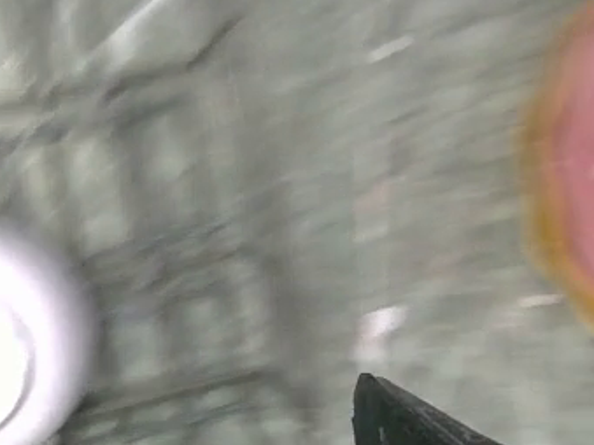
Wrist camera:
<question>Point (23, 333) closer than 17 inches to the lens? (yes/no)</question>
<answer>Yes.</answer>
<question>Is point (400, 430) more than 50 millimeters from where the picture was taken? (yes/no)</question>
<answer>Yes.</answer>
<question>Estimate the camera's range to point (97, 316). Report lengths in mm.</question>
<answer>337 millimeters.</answer>
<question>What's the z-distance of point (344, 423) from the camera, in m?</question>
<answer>0.37 meters.</answer>
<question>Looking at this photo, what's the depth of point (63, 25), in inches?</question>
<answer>13 inches.</answer>
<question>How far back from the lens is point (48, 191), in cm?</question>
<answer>33 centimeters.</answer>
